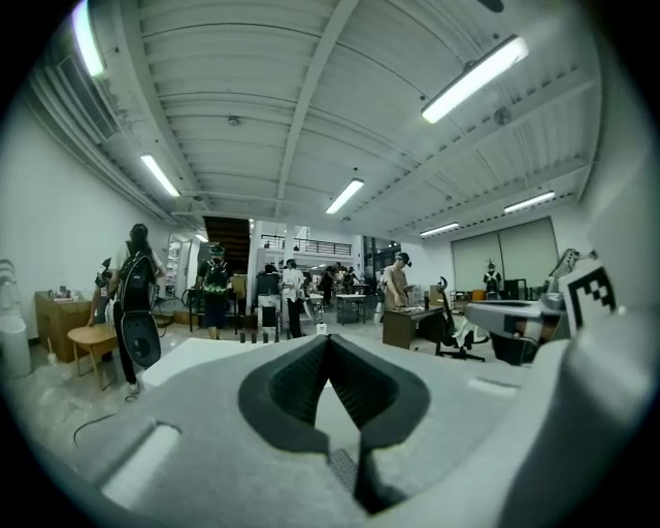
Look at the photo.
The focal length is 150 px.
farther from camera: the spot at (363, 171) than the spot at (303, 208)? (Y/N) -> N.
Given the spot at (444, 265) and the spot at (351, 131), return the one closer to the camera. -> spot at (351, 131)
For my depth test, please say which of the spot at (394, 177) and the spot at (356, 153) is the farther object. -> spot at (394, 177)
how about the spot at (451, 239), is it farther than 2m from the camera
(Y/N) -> Y.
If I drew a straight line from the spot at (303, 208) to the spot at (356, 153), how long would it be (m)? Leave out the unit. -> 1.91
